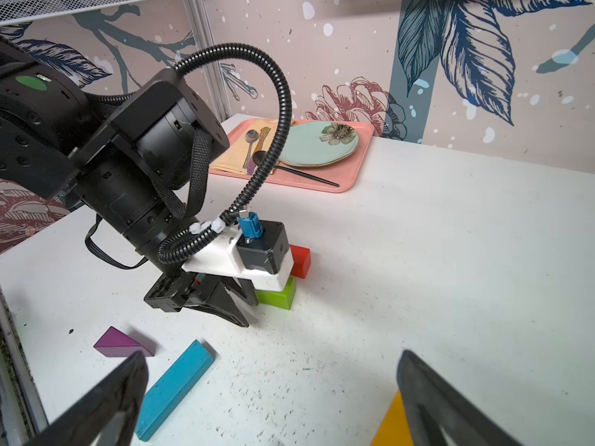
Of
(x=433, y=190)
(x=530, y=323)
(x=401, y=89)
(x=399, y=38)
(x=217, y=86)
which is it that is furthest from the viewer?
(x=217, y=86)

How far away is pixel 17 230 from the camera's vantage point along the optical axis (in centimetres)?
50.6

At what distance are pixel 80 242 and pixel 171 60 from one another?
529mm

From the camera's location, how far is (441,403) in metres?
0.077

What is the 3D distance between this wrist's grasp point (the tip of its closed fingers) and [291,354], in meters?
0.209

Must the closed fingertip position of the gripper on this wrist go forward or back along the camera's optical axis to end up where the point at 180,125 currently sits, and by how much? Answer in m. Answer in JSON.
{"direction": "forward", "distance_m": 0.079}

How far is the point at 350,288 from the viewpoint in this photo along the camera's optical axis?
33.7 cm

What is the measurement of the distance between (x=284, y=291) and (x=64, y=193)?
0.234 m

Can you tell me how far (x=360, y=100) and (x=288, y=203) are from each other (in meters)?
0.329

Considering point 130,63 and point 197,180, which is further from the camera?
point 130,63

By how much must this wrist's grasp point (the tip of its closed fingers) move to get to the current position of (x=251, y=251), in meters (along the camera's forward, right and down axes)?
(0.085, -0.025, -0.031)

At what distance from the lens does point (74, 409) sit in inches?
2.41

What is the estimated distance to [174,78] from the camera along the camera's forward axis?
0.561 ft

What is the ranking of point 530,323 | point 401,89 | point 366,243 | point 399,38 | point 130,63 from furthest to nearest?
point 130,63
point 401,89
point 399,38
point 366,243
point 530,323

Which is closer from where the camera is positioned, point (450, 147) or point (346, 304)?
point (346, 304)

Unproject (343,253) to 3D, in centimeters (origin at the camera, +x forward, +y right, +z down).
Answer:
(37.7, 6.5, 4.2)

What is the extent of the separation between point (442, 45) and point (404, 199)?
0.283m

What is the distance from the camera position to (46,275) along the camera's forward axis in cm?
39.3

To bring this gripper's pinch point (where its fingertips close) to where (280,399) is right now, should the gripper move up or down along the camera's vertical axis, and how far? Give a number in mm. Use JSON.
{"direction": "down", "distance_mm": 117}

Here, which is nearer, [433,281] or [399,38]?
[433,281]

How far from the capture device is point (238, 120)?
79.1 centimetres

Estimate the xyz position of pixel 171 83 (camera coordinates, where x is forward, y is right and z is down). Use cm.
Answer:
(16.5, -8.7, -9.1)

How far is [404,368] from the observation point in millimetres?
96

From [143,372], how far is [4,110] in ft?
0.555

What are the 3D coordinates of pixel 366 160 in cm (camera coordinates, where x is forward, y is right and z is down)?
(54.6, 14.2, -12.3)

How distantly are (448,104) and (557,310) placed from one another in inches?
15.28

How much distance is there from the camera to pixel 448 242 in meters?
0.378
